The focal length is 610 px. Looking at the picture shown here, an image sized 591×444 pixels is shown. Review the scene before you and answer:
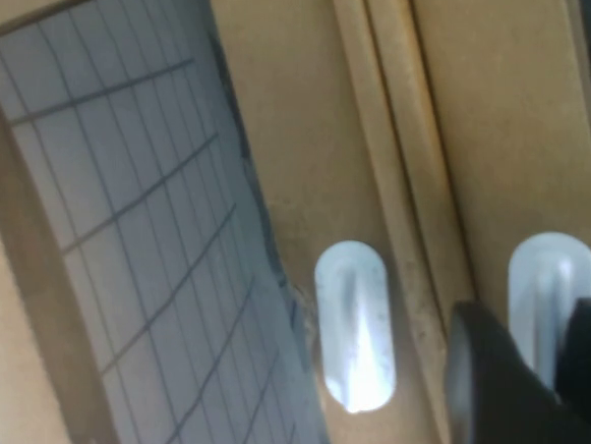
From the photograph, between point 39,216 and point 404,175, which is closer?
point 404,175

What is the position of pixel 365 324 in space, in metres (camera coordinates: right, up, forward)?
(0.016, -0.023, 0.136)

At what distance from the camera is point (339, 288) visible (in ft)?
0.446

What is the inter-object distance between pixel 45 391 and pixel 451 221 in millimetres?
120

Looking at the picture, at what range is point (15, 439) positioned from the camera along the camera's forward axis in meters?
0.179

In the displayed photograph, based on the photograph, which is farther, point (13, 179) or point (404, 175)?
point (13, 179)

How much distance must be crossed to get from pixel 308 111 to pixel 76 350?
0.099m

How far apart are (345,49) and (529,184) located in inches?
1.81

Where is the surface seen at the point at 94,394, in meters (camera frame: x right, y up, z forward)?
(-0.058, -0.050, 0.177)

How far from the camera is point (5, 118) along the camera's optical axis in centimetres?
16.6

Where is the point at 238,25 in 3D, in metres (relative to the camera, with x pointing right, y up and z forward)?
(-0.012, 0.042, 0.133)

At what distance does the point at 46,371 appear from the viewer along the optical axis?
170 millimetres

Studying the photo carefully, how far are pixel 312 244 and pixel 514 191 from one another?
0.044 meters

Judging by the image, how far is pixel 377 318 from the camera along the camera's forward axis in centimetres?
13.7

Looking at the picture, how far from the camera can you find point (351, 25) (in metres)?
0.124

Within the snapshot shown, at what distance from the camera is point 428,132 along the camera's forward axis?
0.126 metres

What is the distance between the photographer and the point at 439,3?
0.397 feet

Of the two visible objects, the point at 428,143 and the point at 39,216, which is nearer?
the point at 428,143

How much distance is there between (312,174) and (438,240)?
0.101 ft

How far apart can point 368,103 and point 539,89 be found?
0.033m

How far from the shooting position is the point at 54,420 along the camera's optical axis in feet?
0.565
